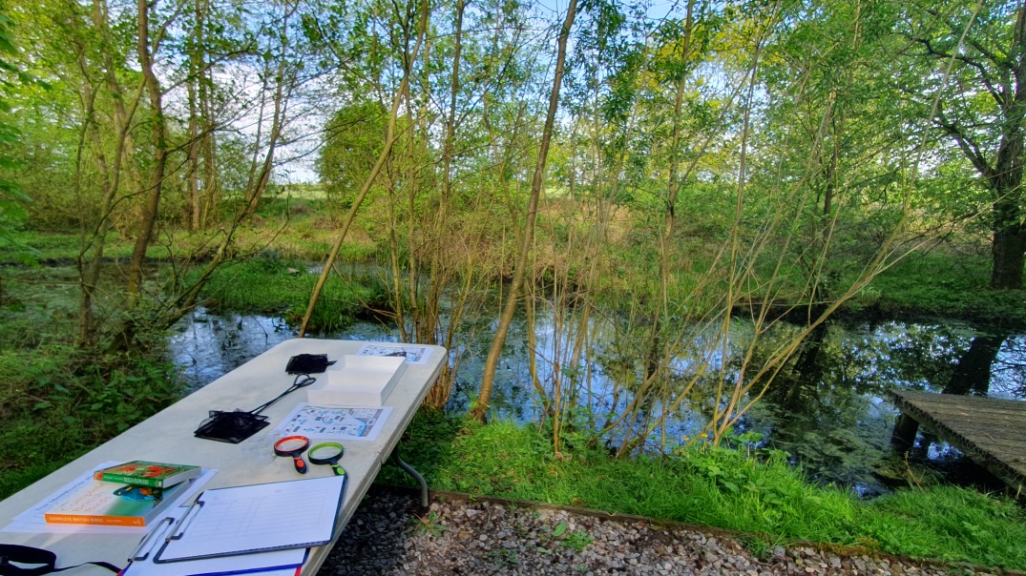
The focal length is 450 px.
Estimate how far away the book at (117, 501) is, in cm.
103.8
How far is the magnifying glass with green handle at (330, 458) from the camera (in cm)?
127.5
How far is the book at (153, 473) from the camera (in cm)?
111.8
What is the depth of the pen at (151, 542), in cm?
94.2
